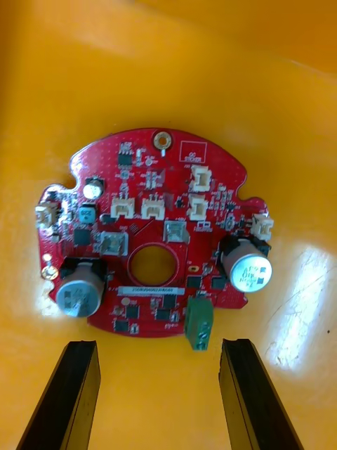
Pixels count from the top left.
The round red circuit board near (150, 239) width? Answer in a sentence.
That'd be about 3.3 inches.
Let me know the depth of the round red circuit board near (150, 239). Answer in a sentence.
The camera is 4.3 inches from the round red circuit board near (150, 239).
